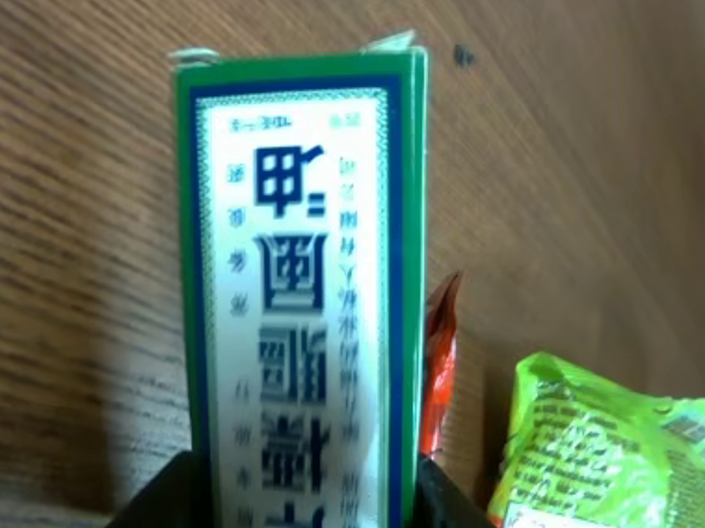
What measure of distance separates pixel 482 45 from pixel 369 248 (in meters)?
0.17

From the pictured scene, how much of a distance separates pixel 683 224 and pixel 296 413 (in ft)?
1.54

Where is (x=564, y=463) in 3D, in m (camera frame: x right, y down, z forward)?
(0.069, 0.065, 0.203)

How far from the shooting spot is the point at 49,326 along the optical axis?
9.8cm

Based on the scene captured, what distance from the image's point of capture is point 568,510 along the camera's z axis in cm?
20.3

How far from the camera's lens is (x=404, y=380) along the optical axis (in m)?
0.07

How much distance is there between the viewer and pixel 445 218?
199mm

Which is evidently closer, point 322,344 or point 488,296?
point 322,344

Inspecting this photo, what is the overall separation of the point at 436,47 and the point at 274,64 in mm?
138

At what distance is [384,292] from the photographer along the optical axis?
0.07m

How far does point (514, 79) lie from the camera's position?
24.1cm

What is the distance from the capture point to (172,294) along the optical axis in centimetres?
11.7

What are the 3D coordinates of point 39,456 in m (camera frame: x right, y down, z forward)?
(-0.052, 0.032, 0.097)

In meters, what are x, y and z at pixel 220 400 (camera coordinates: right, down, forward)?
(-0.017, 0.018, 0.077)

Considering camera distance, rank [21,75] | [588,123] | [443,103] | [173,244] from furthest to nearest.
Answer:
1. [588,123]
2. [443,103]
3. [173,244]
4. [21,75]

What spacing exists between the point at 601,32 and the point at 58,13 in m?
0.30

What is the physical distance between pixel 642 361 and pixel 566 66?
0.20 m

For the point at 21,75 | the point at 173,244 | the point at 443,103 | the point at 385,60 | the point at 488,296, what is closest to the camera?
the point at 385,60

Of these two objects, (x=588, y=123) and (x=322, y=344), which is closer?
(x=322, y=344)

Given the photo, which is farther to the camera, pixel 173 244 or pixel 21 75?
pixel 173 244

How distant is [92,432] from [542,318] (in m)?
0.20

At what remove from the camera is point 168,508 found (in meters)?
0.07

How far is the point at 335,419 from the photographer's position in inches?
2.98
